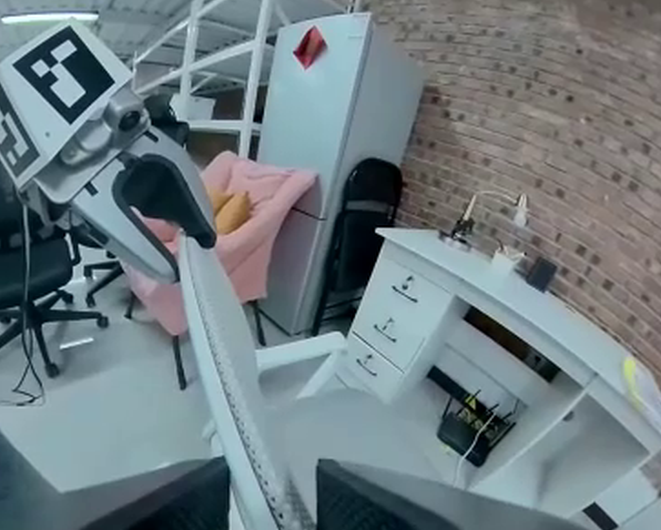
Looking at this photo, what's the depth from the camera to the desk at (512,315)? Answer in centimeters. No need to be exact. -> Its depth is about 77 cm.
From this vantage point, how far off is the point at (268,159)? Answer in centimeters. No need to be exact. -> Roughly 135 cm.
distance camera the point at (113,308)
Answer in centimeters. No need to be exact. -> 122 cm, roughly.
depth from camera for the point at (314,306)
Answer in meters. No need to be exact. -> I'd estimate 1.45 m.
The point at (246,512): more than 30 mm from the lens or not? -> yes
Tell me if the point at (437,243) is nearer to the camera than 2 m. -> yes
